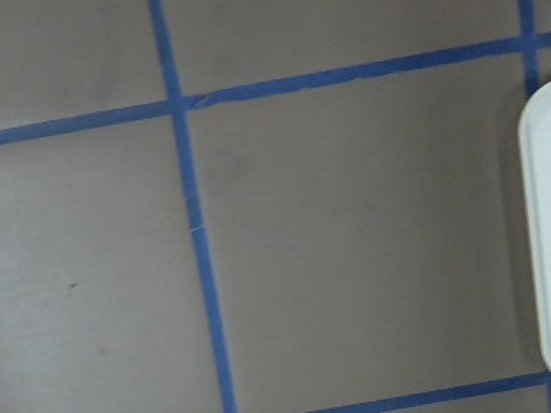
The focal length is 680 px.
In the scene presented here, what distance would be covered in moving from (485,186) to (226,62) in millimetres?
197

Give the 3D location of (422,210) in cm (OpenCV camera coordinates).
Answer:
(10.2, 0.3, 47.8)

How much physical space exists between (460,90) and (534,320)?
0.17 meters

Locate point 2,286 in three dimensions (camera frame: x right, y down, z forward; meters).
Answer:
(-0.192, 0.056, 0.472)

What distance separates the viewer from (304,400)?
1.635ft

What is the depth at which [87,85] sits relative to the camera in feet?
1.48

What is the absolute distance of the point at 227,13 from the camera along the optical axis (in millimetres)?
449

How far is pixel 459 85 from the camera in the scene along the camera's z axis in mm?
465

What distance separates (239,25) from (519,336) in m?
0.30

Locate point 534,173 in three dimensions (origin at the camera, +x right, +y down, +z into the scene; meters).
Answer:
(0.177, -0.022, 0.474)

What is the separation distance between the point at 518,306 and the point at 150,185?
276 millimetres

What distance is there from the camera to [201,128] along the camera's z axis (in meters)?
0.46

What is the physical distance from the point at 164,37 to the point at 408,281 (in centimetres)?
23.7

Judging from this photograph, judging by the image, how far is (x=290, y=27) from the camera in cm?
45.2

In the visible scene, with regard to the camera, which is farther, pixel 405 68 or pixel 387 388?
pixel 387 388

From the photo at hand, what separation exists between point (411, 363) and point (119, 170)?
0.822 feet

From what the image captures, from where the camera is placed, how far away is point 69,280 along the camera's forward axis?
47.4 centimetres

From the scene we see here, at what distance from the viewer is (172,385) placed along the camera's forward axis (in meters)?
0.49

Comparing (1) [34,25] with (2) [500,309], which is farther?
(2) [500,309]

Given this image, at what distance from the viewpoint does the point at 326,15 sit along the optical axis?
452 mm
